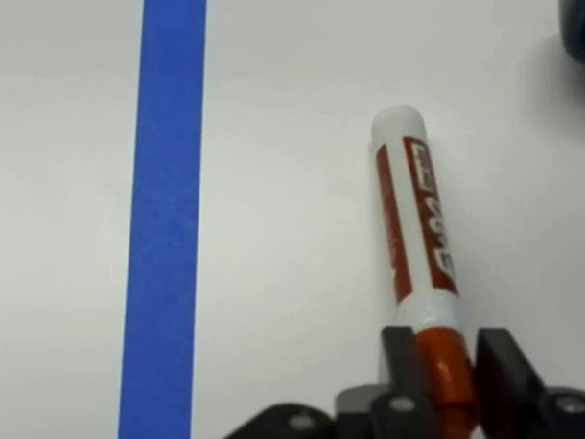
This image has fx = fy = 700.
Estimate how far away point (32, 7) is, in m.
0.266
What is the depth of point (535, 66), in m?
0.252
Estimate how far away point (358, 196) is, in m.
0.245
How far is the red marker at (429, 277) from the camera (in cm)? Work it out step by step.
Actual size ≈ 1.6 cm
Edge pixels: (392, 284), (452, 273)
Size in the image = √((452 − 392)² + (284 − 273)²) = 61 px
Distance from the camera = focal length × actual size ÷ size in the image = 700 × 1.6 ÷ 61 = 18.4 cm
